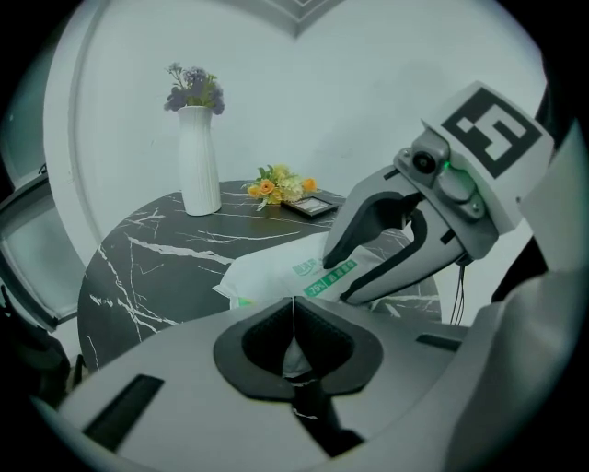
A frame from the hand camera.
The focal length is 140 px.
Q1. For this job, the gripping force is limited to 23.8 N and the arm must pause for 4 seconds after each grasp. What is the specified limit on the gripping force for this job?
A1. The gripping force is limited to 23.8 N.

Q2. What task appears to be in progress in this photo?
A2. Grasping a white package

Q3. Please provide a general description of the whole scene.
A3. A round, dark table with white veining stands against a pale wall and holds a white vase of purple flowers, a bunch of orange and yellow flowers, a small dark rectangular object and a white package with green printing. A grey and white gripper reaches in from the right towards the package, while the jaws of another gripper appear in the foreground.

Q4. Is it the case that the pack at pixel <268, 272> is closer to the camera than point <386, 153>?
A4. Yes

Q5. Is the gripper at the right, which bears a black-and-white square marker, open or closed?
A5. The gripper at the right is open, with its two jaws visibly apart.

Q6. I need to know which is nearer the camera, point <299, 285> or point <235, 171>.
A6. point <299, 285>

